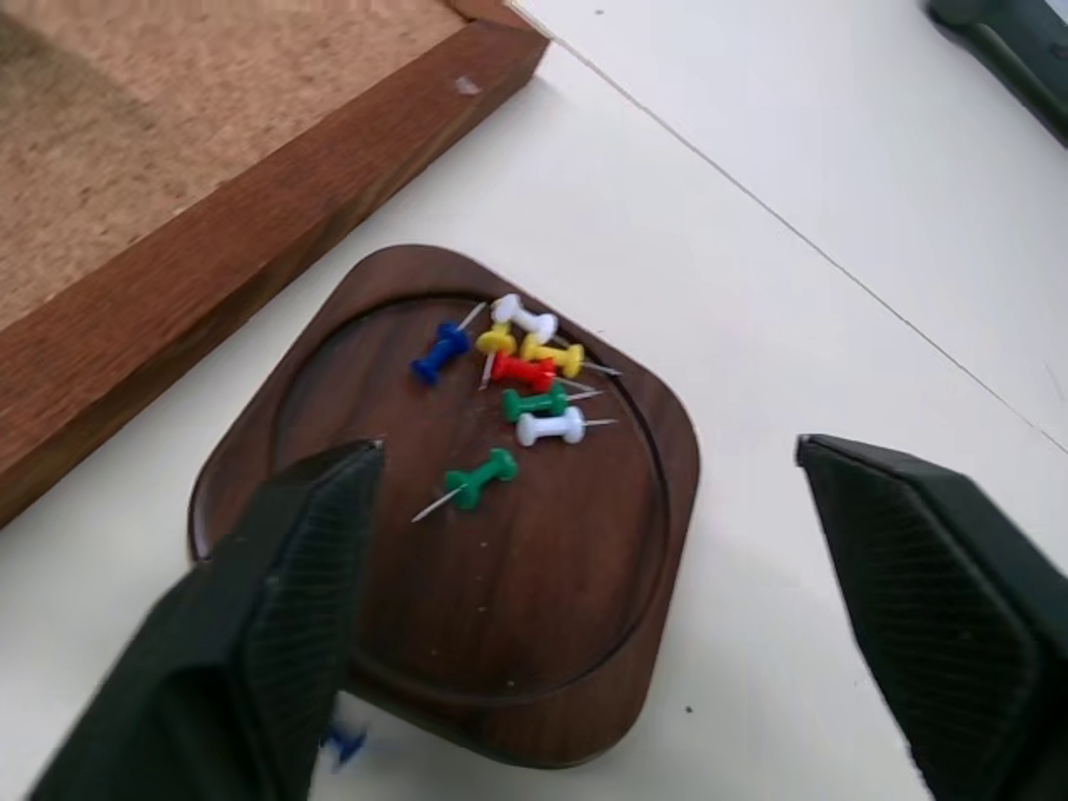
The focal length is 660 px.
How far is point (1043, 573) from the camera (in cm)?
6.2
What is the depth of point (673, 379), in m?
0.179
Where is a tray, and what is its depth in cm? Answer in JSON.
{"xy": [553, 649], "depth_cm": 12.4}
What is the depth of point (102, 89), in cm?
12.9
